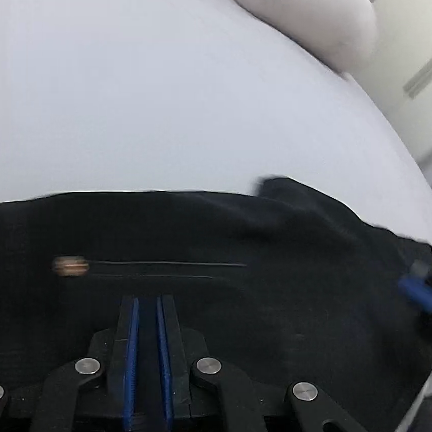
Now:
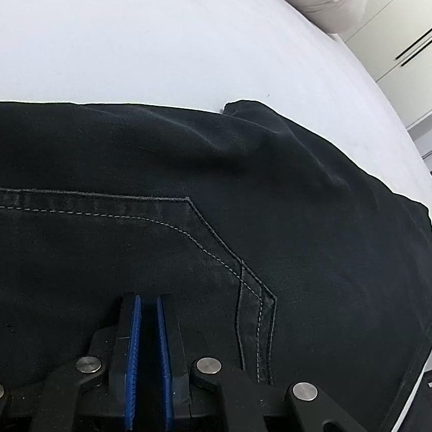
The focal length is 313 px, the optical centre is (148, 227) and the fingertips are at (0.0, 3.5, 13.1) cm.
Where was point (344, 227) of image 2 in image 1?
[351, 275]
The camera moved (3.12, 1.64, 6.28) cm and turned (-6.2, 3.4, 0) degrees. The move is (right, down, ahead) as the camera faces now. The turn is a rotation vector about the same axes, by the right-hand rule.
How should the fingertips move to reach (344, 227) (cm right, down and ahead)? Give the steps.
Same point in image 1: (351, 275)
Lens distortion: too large to triangulate
Depth by eye ≈ 19.8 cm
Right of the camera ≈ 14.4 cm
Down from the camera ≈ 0.0 cm
Offset = (right, down, depth) - fingertips = (14.4, 0.0, 19.8) - (0.0, 3.5, 13.1) = (14.4, -3.5, 6.7) cm
Between the fingers? no
